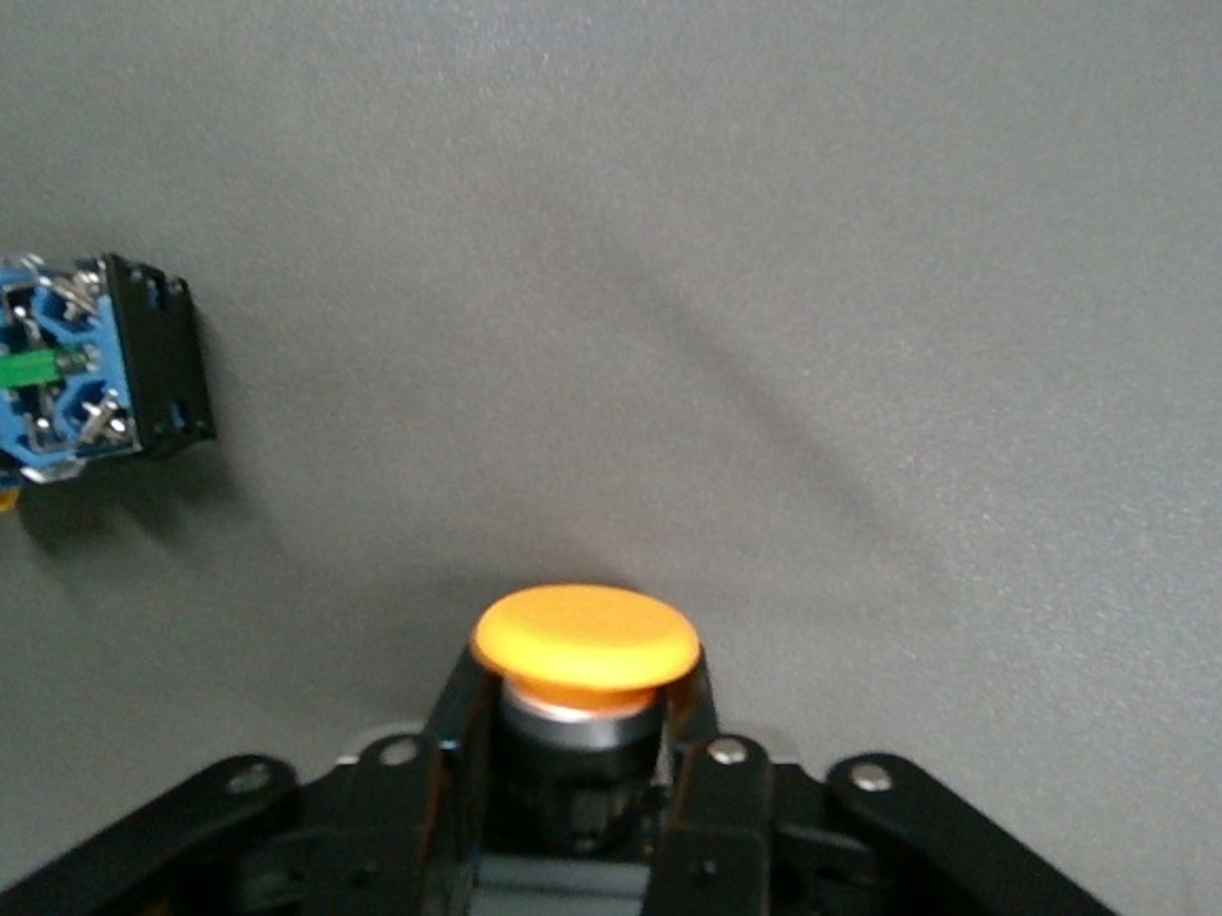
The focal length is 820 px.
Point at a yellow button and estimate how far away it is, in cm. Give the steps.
Position in the image: (583, 640)
Edges: (476, 626), (694, 665)
Size in the image = √((694 − 476)² + (665 − 626)²) = 221 px
Real size ≈ 3.8 cm
Distance = focal length × real size ÷ size in the image = 820 × 3.8 ÷ 221 = 14.1 cm
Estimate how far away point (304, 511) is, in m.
0.16
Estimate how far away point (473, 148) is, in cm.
16.2
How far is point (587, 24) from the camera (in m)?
0.16
